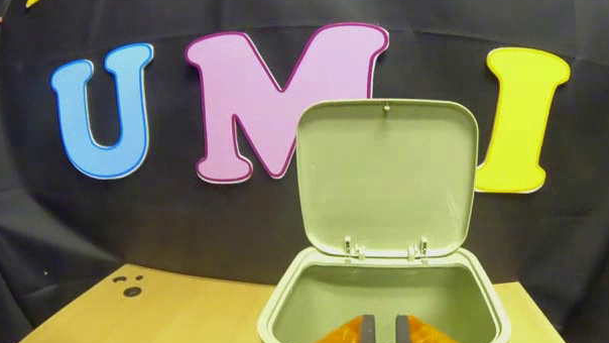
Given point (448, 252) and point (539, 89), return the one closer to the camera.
The nearer one is point (448, 252).
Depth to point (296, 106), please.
The depth is 525 millimetres.
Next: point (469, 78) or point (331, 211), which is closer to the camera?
That would be point (331, 211).
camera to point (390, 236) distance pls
Close to 349 millimetres.
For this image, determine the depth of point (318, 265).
Roughly 361 millimetres from the viewpoint.
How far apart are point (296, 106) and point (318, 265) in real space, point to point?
That's roughly 295 millimetres.
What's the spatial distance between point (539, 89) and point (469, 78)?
The distance is about 129 millimetres.
